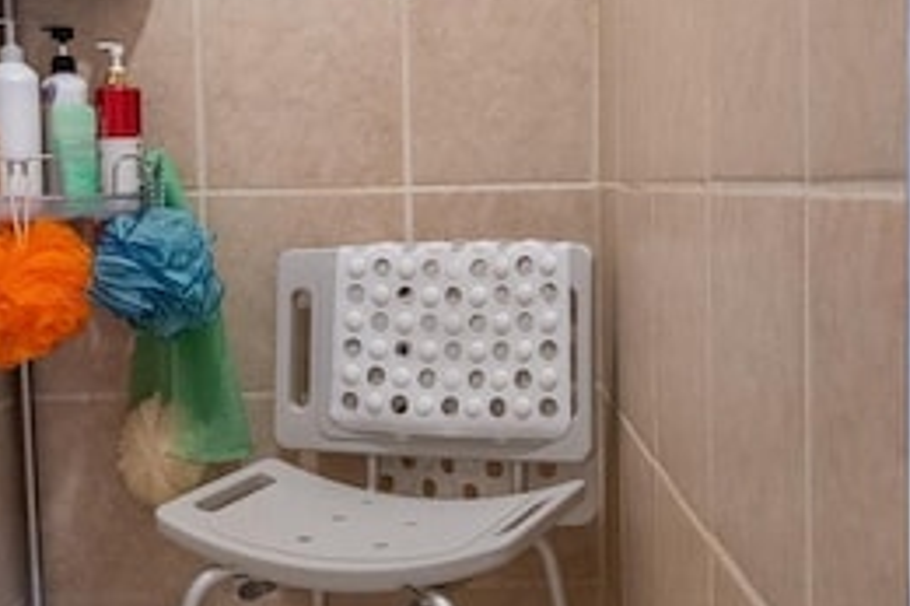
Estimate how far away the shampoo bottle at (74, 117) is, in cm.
163.4
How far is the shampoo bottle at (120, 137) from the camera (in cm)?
167.7
